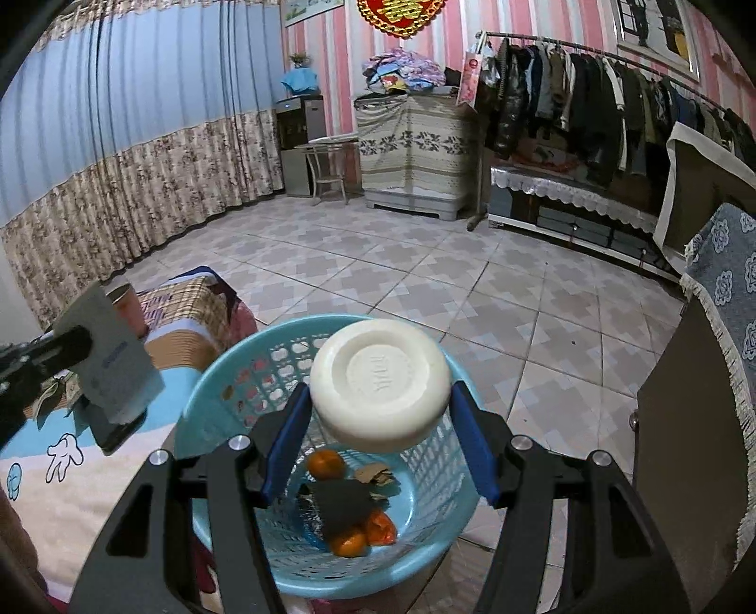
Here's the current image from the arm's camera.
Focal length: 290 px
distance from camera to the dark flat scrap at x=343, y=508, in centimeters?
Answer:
I'd say 27.1 cm.
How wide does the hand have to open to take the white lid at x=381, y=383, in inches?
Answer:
Something like 2.2 in.
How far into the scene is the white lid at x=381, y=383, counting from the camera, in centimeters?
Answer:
Approximately 11.2 cm.
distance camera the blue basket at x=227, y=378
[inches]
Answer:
Roughly 9.6 in.
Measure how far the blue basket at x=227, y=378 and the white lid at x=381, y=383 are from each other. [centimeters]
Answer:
It comes to 19.9 cm.
